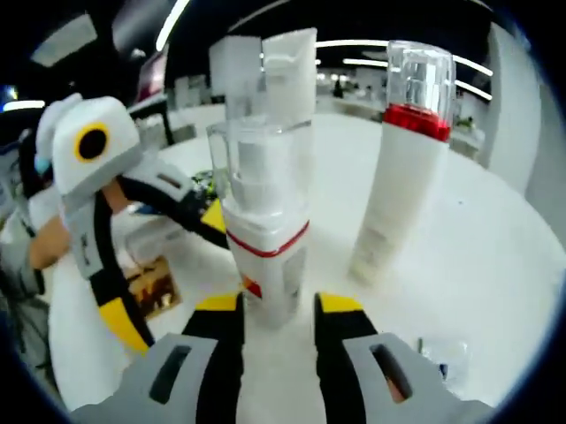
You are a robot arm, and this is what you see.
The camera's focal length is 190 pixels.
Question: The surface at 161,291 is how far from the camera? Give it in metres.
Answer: About 0.134 metres

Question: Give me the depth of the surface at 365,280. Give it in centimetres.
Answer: About 13.8 centimetres

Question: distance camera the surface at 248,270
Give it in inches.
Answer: About 3.4 inches

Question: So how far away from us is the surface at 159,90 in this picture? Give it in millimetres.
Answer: About 520 millimetres

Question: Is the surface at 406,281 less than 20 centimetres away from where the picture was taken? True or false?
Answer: True

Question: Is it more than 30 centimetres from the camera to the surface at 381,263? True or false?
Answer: False

